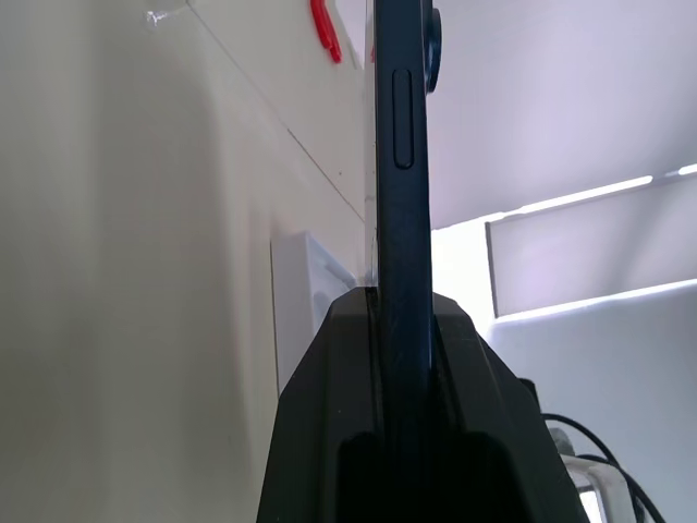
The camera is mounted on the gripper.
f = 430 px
A string stretched from the point at (14, 211) to the phone at pixel (403, 163) would measure 0.10m.
The depth of the point at (14, 211) is 0.10m.
The straight-line distance between the point at (25, 215) and the point at (5, 359) is 0.04m.
The picture puts the point at (28, 75) at a depth of 0.12m.
The distance from the point at (57, 250) to the point at (28, 75) is 0.05m.
